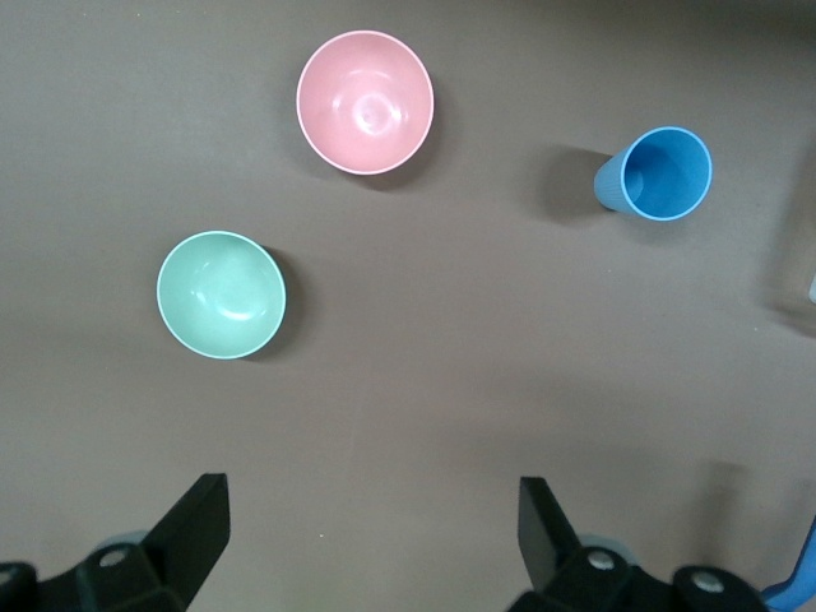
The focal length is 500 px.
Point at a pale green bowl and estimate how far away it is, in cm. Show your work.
Position in the image: (219, 293)
Opposite edges: (157, 295), (286, 295)
Size in pixels = 286 - 157 = 129 px
Physical size ≈ 13.3 cm
Distance = focal length · physical size / size in pixels = 500 · 13.3 / 129 = 51.6 cm
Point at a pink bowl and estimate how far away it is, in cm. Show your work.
Position in the image: (366, 103)
Opposite edges: (314, 52), (414, 152)
Size in pixels = √((414 - 314)² + (152 - 52)²) = 141 px
Physical size ≈ 13.5 cm
Distance = focal length · physical size / size in pixels = 500 · 13.5 / 141 = 47.9 cm
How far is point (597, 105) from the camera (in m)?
0.528
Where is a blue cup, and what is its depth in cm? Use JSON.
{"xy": [657, 174], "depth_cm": 51.4}
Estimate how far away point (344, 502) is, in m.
0.598
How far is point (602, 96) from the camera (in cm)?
52.7
